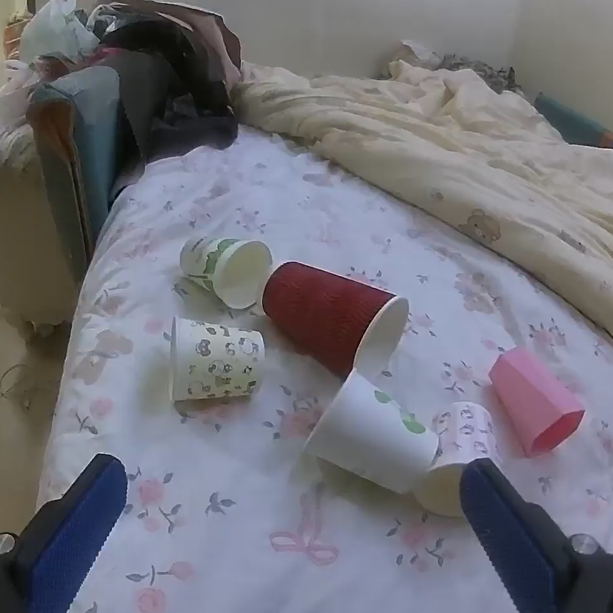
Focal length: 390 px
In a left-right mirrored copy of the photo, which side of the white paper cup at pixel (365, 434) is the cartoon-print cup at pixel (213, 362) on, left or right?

right

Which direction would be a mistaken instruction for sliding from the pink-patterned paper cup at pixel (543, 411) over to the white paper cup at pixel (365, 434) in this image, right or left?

right

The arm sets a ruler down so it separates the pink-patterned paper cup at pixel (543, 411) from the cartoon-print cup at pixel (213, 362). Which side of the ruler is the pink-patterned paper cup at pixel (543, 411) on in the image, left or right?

right

